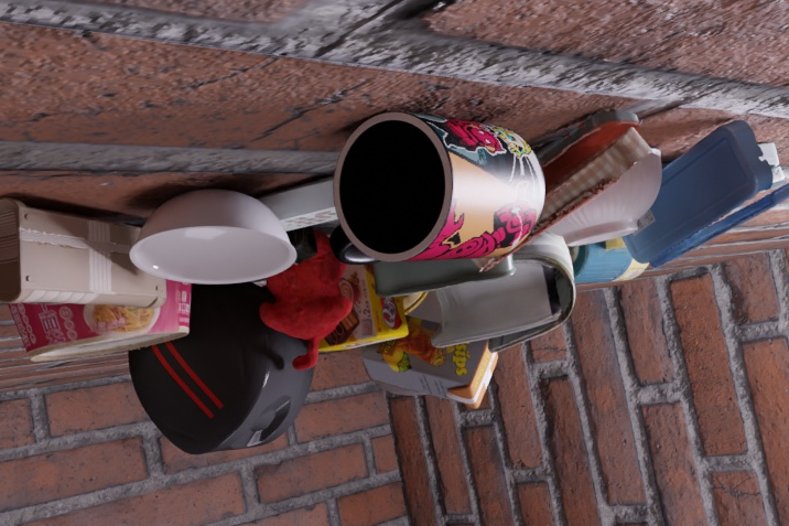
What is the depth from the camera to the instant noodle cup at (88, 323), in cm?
87.4
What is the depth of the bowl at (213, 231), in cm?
67.9
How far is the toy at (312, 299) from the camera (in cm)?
93.5
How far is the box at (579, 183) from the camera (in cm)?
72.2
